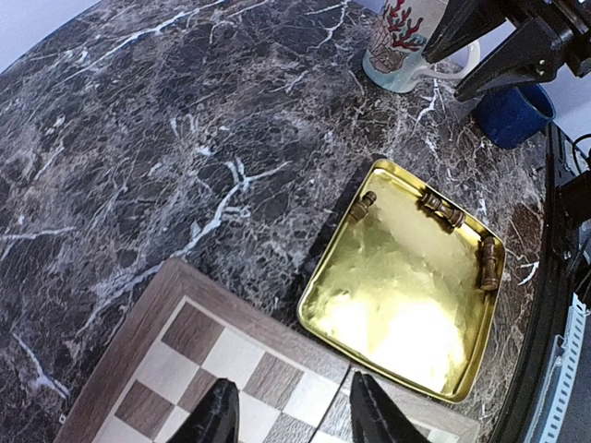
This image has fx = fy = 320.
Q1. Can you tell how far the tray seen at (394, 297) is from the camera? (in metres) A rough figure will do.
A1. 0.25 meters

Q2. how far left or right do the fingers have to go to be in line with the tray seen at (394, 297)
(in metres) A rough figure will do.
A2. right: 0.09 meters

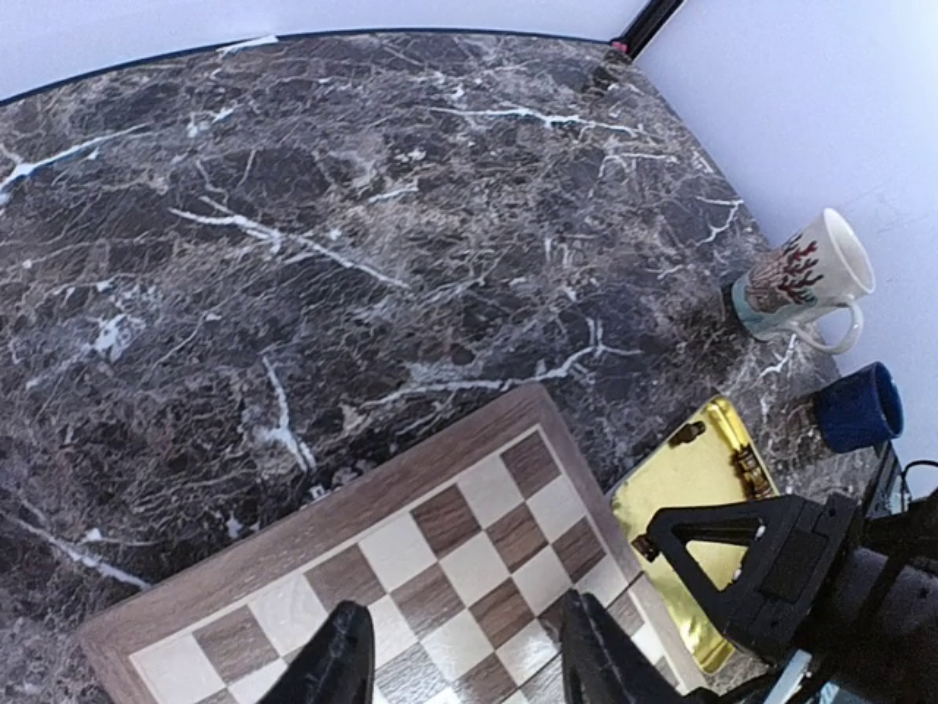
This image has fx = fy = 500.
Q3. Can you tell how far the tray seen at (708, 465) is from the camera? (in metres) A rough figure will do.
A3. 0.37 meters

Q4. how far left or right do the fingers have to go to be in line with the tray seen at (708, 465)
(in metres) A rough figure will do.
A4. right: 0.20 meters

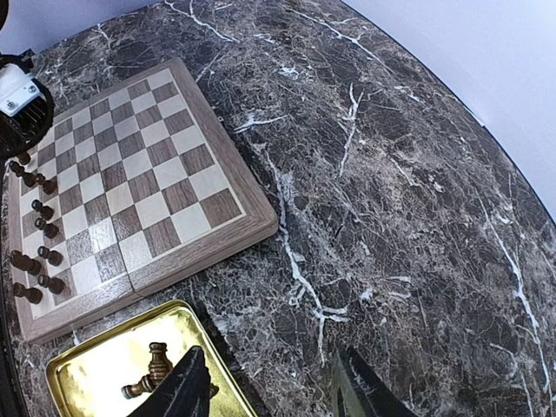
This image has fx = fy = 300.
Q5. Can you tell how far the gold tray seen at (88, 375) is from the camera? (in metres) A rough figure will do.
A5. 0.22 meters

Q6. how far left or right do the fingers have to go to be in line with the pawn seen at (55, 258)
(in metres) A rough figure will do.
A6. left: 0.21 meters

